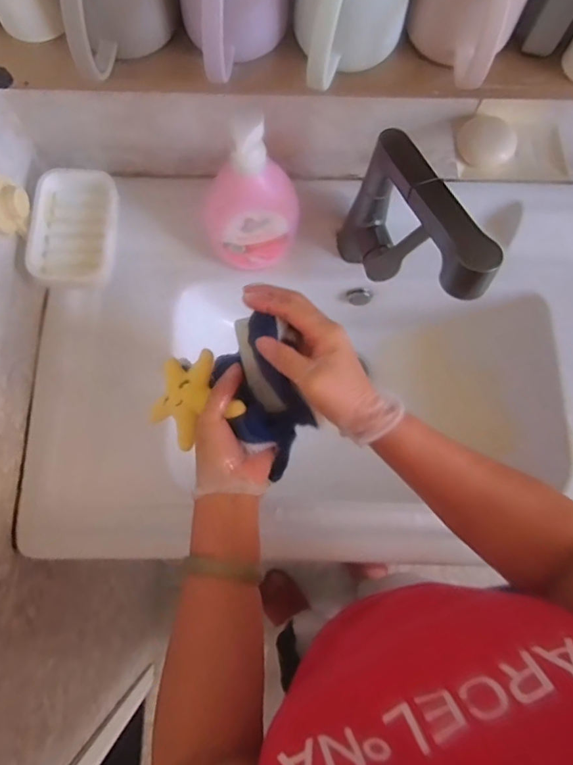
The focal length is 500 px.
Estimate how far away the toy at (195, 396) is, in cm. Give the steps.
Edge pixels: (207, 349), (183, 451)
True size ≈ 9.8 cm
Size in the image = √((207 - 183)² + (451 - 349)²) = 105 px
Depth = focal length × true size / size in the image = 500 × 9.8 / 105 = 46.7 cm
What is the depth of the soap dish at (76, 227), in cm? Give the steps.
Edge pixels: (71, 168), (71, 286)
True size ≈ 13.4 cm
Size in the image = 286 - 168 = 118 px
Depth = focal length × true size / size in the image = 500 × 13.4 / 118 = 56.8 cm
